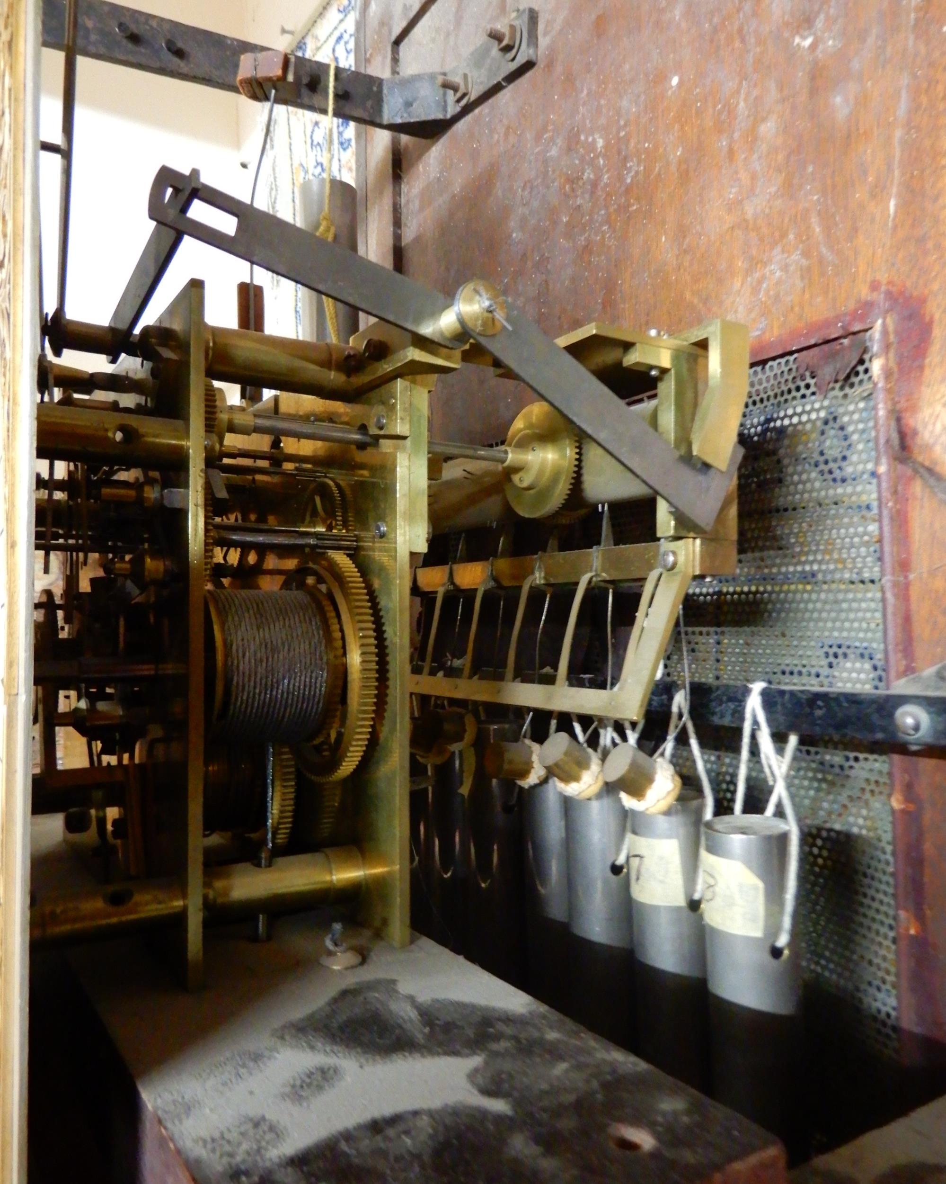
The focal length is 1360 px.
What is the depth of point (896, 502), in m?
0.508
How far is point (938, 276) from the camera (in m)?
0.495
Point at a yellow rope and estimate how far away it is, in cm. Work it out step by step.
Location: (325, 214)
Opposite edges: (332, 58), (332, 340)
Size in the image = 340 − 58 = 282 px
Actual size ≈ 15.6 cm
Depth = focal length × actual size ÷ size in the image = 1360 × 15.6 ÷ 282 = 75.2 cm
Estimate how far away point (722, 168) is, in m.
0.586
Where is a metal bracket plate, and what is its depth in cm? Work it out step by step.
Location: (426, 322)
Opposite edges: (156, 175), (729, 488)
Size in the image = √((729 − 156)² + (488 − 175)²) = 653 px
Actual size ≈ 23.1 cm
Depth = focal length × actual size ÷ size in the image = 1360 × 23.1 ÷ 653 = 48.1 cm
